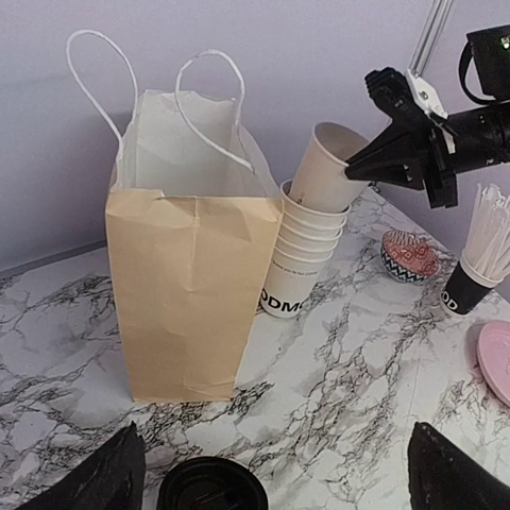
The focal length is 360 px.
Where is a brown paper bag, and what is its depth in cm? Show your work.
Pixel: (193, 218)
Opposite edges: (108, 242), (282, 211)
Size in pixels = sqrt((282 - 108)**2 + (242 - 211)**2) = 177 px
True size ~ 11.3 cm
Distance from the camera = focal length * true size / size in pixels = 360 * 11.3 / 177 = 23.0 cm
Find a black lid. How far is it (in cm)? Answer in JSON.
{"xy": [203, 482], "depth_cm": 27.1}
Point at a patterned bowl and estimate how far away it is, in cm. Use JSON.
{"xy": [410, 260], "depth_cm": 59.5}
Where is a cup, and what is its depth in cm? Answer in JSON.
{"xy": [321, 186], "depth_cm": 37.1}
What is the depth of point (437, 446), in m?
0.075
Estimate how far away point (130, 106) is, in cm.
43.8
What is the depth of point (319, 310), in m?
0.533
